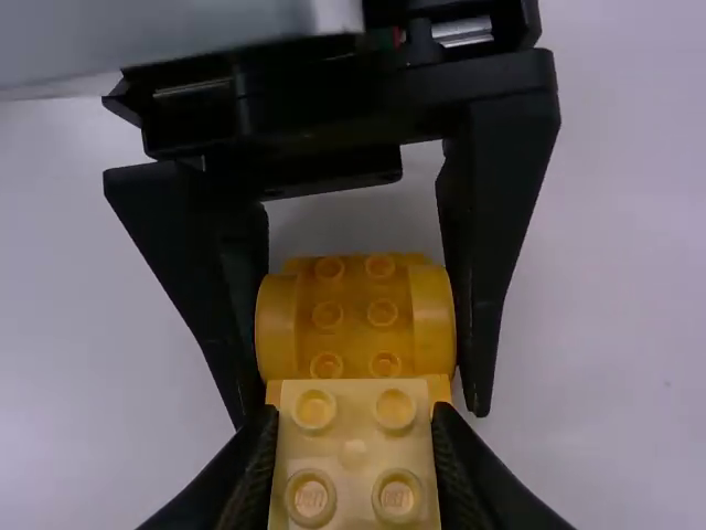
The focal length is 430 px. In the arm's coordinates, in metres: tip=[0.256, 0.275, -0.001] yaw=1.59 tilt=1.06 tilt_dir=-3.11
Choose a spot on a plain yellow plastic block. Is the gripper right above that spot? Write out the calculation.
Plain yellow plastic block: pixel (354, 468)
Going straight down, the gripper lands at: (357, 428)
Offset right in the image ≈ -0.001 m
Offset up in the image ≈ -0.008 m
Image right, in the arm's axes = (cos(yaw), sin(yaw)) = (cos(1.59), sin(1.59)) = (-0.019, 1.000)
Image up, in the arm's axes = (-sin(yaw), cos(yaw)) = (-1.000, -0.019)
Move = offset right × image right + offset up × image up = -0.001 × (-0.019, 1.000) + (-0.008) × (-1.000, -0.019) = (0.008, -0.001) m
Target = tip + move = (0.256, 0.275) + (0.008, -0.001) = (0.264, 0.274) m
Distance to move = √(0.008² + (-0.001)²) = 0.008 m
Lined up (within 0.02 m)? 0.008 < 0.02, so yes
